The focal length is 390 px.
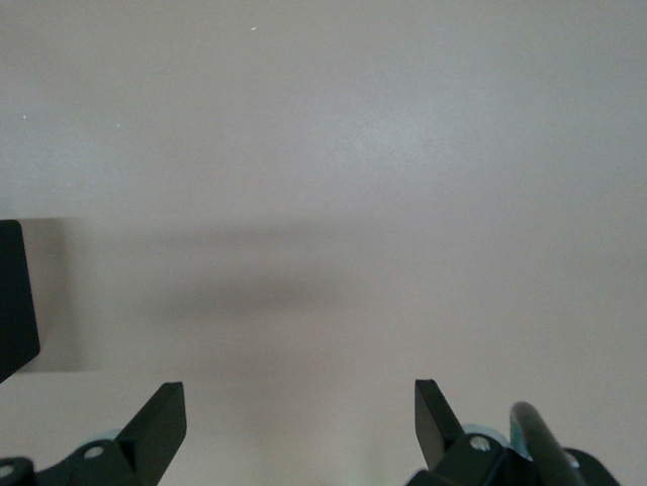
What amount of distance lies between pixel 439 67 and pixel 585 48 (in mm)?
204

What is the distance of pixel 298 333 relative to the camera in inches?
24.63

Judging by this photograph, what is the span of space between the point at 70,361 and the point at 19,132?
1.220 feet

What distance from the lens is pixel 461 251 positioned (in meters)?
0.595

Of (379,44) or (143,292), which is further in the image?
(143,292)

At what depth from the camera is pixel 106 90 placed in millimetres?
570

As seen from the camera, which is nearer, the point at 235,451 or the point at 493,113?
the point at 493,113

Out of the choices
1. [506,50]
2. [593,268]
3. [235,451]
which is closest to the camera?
[506,50]

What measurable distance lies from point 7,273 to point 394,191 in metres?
0.580

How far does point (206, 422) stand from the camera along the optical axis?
2.160ft

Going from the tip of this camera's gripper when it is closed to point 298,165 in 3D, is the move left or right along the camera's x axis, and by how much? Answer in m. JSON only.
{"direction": "left", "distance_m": 0.030}

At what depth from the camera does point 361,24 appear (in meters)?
0.544

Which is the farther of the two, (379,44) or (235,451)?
(235,451)

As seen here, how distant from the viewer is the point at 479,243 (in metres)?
0.593

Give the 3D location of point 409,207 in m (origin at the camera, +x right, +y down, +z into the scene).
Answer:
(0.126, -0.056, 0.586)

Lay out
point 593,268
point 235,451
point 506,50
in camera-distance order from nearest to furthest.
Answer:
point 506,50 < point 593,268 < point 235,451

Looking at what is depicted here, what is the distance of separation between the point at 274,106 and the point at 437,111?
0.235 metres

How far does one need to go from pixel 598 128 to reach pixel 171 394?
65.3 cm

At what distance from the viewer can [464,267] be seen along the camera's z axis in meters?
0.600

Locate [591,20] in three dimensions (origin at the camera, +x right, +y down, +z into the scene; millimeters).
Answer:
(366, -308, 534)

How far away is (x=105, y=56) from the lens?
56.2 cm

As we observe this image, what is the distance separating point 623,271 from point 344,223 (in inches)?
17.09

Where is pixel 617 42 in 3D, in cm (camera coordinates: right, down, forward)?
(40.4, -28.1, 53.8)

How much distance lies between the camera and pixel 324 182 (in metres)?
0.584

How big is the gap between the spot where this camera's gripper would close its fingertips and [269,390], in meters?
0.520

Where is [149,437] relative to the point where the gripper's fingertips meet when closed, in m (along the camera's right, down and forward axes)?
(-0.043, -0.001, -0.045)

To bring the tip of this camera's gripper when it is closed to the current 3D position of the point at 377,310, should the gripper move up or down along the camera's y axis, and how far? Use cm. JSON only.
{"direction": "down", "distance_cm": 4.3}
